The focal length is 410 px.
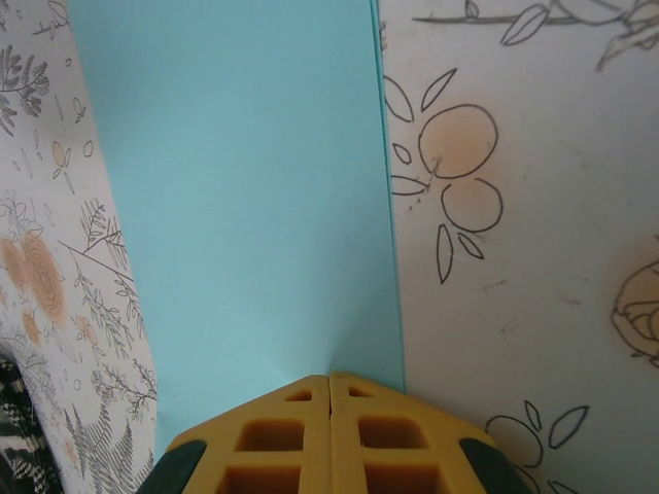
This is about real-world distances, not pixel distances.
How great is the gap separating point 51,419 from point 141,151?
23.4 centimetres

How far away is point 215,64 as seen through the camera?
0.09m

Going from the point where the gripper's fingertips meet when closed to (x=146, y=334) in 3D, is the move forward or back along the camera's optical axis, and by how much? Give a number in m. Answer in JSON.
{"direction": "forward", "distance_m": 0.050}

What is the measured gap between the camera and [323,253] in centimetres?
8.4

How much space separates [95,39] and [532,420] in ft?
0.46

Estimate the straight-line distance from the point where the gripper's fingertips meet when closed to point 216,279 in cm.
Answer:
4.2

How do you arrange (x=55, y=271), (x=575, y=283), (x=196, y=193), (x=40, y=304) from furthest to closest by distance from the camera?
1. (x=40, y=304)
2. (x=55, y=271)
3. (x=196, y=193)
4. (x=575, y=283)

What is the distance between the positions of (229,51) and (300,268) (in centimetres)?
4.8

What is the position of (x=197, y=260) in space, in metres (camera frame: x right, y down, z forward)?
(-0.037, 0.004, 0.111)

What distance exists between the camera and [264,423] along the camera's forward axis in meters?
0.07

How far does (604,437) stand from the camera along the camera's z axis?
0.06 metres

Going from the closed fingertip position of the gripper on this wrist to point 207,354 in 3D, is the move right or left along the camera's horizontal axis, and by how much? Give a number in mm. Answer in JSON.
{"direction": "left", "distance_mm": 37}

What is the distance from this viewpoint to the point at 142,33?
99mm

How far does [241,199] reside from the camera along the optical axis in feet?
0.31

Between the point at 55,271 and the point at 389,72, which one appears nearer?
the point at 389,72

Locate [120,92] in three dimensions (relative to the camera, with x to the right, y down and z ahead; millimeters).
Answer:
(-58, -43, 112)

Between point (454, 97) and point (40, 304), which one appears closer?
point (454, 97)

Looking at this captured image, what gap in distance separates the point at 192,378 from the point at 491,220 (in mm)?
108

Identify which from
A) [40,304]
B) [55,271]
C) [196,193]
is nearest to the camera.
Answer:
[196,193]

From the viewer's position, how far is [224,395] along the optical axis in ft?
0.40

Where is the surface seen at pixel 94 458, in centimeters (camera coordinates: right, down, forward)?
(-13.2, 11.8, 22.4)

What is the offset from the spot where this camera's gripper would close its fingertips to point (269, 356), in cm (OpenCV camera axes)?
(-1.6, -0.6, 1.0)

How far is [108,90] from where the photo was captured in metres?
0.12

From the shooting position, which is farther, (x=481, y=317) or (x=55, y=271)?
(x=55, y=271)

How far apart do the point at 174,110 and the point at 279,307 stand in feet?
0.18

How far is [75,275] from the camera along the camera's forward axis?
6.61 inches

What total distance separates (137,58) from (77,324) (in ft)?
0.44
